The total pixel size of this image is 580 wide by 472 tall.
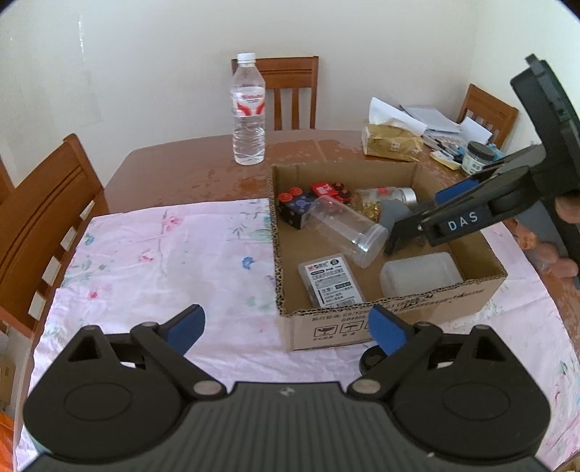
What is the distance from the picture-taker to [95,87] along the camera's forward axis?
0.907m

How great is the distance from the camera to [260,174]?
1.613ft

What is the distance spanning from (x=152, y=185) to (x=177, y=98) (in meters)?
0.857

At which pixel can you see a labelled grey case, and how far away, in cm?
(330, 284), 28.3 cm

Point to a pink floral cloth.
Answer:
(162, 260)

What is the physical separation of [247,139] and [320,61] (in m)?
0.889

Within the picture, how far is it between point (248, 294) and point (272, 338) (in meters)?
0.063

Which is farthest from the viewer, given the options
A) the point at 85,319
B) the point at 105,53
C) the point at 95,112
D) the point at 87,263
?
the point at 95,112

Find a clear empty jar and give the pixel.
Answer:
(347, 232)

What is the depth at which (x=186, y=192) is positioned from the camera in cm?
45.6

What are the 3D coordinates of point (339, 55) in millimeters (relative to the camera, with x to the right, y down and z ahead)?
(246, -876, 1023)

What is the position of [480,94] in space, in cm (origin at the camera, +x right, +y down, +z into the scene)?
(103.3, -79.8, 99.8)

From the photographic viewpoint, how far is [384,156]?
54.3cm

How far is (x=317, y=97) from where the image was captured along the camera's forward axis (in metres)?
1.164

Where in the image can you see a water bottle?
(249,112)

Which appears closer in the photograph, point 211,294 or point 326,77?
point 211,294

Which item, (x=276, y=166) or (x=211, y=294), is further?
(x=276, y=166)

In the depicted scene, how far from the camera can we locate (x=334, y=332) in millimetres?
230

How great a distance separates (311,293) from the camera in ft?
0.929

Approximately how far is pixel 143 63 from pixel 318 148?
3.298ft

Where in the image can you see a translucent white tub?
(420,275)

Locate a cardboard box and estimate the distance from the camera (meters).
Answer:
(441,306), 0.231 meters

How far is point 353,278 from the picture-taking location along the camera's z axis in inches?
11.34
